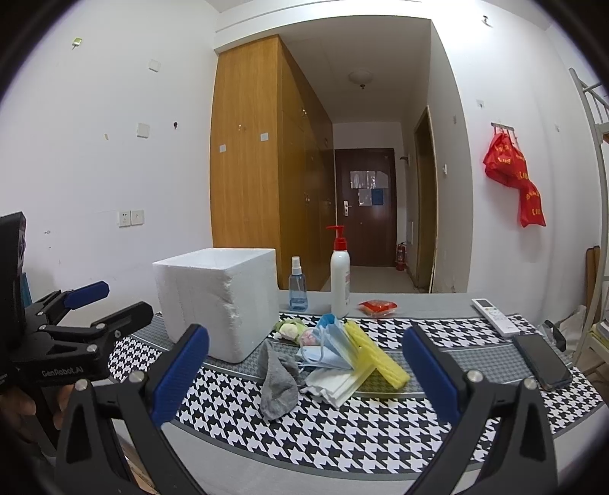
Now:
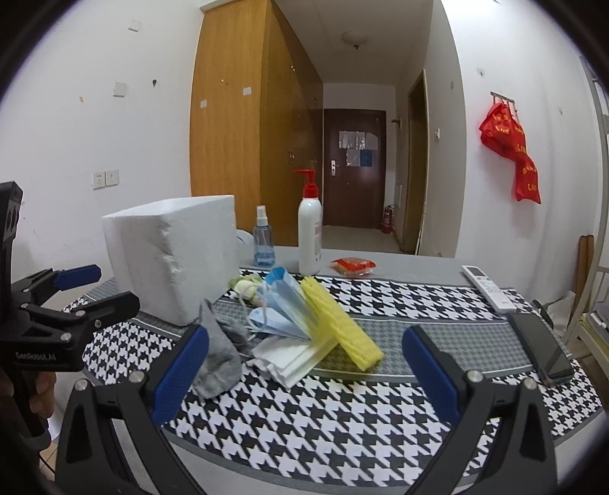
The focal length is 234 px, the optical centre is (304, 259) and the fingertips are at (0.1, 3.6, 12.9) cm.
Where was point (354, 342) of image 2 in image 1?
[389, 367]
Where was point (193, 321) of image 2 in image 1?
[245, 358]
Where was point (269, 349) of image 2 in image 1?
[319, 378]
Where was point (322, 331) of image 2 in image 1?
[361, 362]
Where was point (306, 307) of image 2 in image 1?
[350, 344]
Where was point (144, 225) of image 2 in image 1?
[204, 276]
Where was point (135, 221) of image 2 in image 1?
[193, 272]
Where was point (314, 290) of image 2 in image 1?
[355, 330]
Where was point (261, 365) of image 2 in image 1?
[314, 391]
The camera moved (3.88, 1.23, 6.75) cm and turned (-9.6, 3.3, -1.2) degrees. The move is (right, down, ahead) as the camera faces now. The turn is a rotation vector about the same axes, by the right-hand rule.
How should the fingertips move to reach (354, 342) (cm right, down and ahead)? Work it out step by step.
Same point in image 1: (389, 367)
Lens distortion: too large to triangulate
Depth by eye ≈ 21.2 cm
Right of the camera ≈ 4.8 cm
Down from the camera ≈ 8.0 cm
Offset = (right, down, depth) - fingertips = (4.8, 8.0, 21.2) - (0.1, 3.6, 12.9) = (4.7, 4.4, 8.3) cm
Is that point where the fingertips would close? no
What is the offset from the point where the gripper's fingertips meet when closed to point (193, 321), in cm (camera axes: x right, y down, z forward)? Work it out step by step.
Same point in image 1: (245, 358)
Lens distortion: too large to triangulate
Depth by eye ≈ 30.3 cm
Right of the camera ≈ -16.1 cm
Down from the camera ≈ 9.0 cm
Offset = (right, down, depth) - fingertips = (-16.1, 9.0, 30.3) - (0.1, 3.6, 12.9) = (-16.2, 5.4, 17.4) cm
Is that point where the fingertips would close? no
